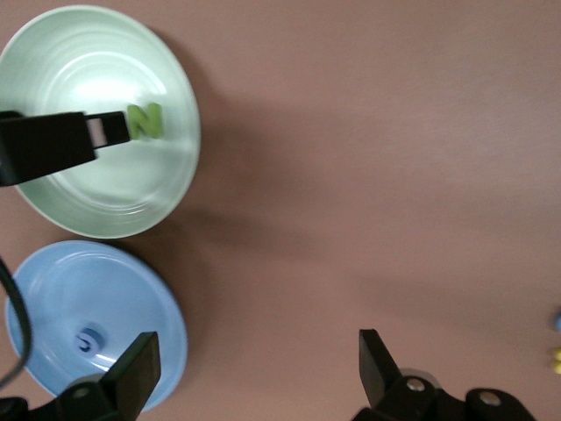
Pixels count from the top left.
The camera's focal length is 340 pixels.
need to line up on the green plate @ x=86, y=59, how much each way I'd say 6.3 inches left and 7.0 inches up.
How close are the fingertips to the blue plate @ x=90, y=294, distance-wise? That's about 10.7 inches.
Tell me how much farther the gripper must advance to line up with the green plate @ x=86, y=59. 6.0 inches along the approach axis.
